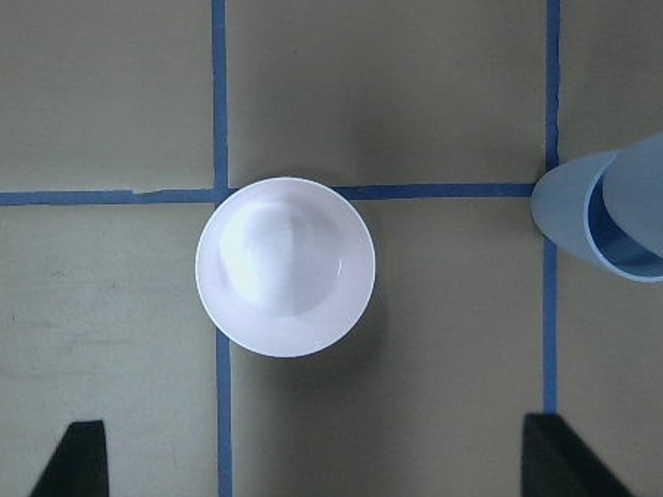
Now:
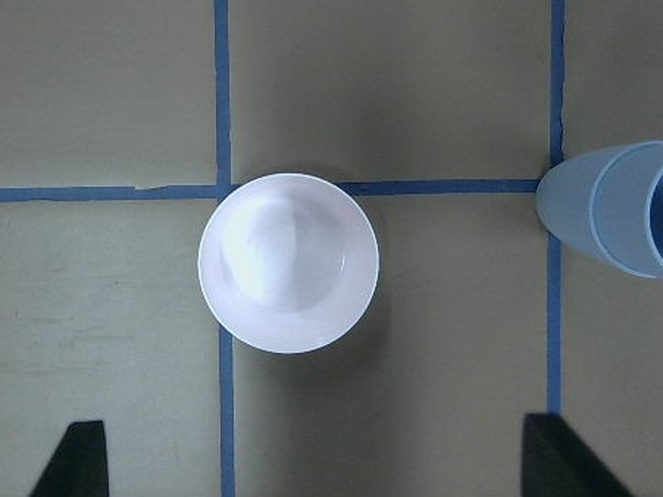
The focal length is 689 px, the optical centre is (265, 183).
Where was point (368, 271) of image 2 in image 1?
[365, 274]
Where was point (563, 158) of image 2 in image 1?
[558, 162]
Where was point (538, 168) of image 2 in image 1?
[534, 172]
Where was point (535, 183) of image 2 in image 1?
[531, 187]
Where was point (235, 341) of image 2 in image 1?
[233, 345]
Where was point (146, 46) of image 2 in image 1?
[143, 50]
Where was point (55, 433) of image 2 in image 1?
[53, 435]
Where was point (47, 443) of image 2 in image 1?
[45, 447]
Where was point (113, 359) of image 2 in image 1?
[111, 363]
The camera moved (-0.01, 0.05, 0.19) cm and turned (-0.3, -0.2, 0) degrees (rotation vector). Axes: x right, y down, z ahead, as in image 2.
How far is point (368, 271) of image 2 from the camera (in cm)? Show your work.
Match in image 1: (365, 274)
Lens distortion: small
Corrected for the turn = (365, 274) rotated by (0.3, 0.2, 0) degrees = (367, 270)
Parallax in x = 367 - 368 = -1 px, too small to triangulate
Depth ≈ 46.4 cm
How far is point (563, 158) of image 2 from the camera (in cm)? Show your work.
Match in image 1: (558, 162)
Lens distortion: small
Corrected for the turn = (558, 162) rotated by (0.3, 0.2, 0) degrees = (561, 158)
Parallax in x = 561 - 563 = -2 px, too small to triangulate
Depth ≈ 48.9 cm
